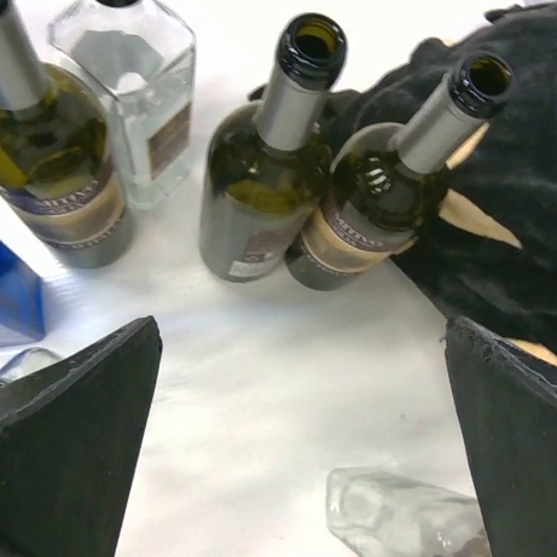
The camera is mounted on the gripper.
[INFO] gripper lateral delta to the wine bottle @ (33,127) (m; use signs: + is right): -0.14
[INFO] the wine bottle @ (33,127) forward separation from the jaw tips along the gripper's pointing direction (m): 0.14
